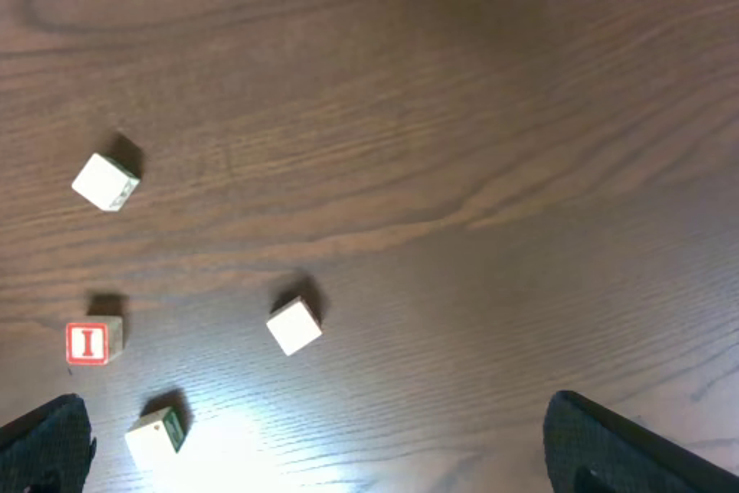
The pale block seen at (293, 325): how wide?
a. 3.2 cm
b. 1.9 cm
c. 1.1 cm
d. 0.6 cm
a
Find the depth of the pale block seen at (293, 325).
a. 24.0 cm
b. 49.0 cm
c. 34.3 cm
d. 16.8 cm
c
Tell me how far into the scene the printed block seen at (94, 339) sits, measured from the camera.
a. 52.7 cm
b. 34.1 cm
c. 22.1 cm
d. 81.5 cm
b
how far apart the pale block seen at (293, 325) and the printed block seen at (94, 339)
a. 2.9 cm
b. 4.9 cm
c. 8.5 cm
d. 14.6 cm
d
